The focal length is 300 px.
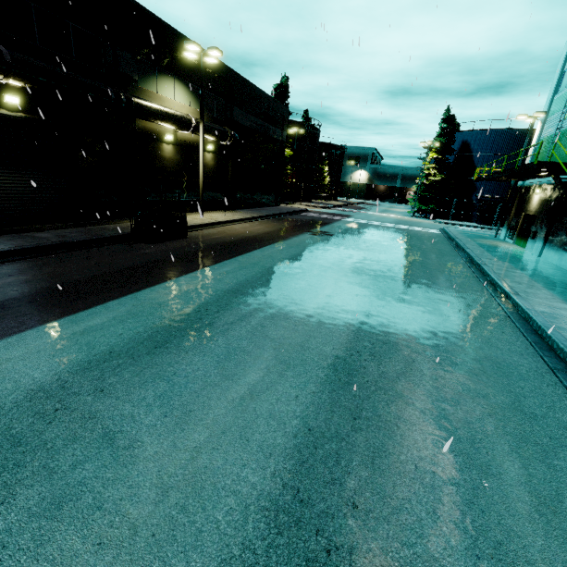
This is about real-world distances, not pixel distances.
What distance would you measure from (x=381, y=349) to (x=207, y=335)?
3.71 meters

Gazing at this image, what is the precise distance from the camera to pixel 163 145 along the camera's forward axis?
19273 millimetres

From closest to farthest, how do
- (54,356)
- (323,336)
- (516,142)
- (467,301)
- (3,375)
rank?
(3,375) → (54,356) → (323,336) → (467,301) → (516,142)

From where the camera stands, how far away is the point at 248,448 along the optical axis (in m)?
3.67

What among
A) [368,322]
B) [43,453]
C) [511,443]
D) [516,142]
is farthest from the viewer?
[516,142]

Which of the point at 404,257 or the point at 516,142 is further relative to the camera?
the point at 516,142

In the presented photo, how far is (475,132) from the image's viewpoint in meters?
40.5

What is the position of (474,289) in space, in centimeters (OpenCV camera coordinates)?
(730, 25, 1126)

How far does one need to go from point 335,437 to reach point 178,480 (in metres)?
1.99

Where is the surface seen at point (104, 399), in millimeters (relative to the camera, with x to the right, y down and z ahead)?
(-2566, 1656, 4221)

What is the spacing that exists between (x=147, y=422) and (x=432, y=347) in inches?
230

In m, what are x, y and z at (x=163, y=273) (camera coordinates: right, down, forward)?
(-3.91, -0.33, 9.65)

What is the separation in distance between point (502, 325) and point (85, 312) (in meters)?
10.7

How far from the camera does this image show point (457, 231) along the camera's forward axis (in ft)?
93.9

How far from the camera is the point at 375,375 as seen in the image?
540 cm

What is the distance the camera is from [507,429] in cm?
440

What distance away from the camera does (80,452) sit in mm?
3403

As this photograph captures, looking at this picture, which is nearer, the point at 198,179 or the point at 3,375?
the point at 3,375

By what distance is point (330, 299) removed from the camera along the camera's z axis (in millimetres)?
8867

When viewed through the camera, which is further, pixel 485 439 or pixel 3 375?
pixel 3 375

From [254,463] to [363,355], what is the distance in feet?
10.8

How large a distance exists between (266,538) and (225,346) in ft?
11.3

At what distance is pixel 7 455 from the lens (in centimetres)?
329
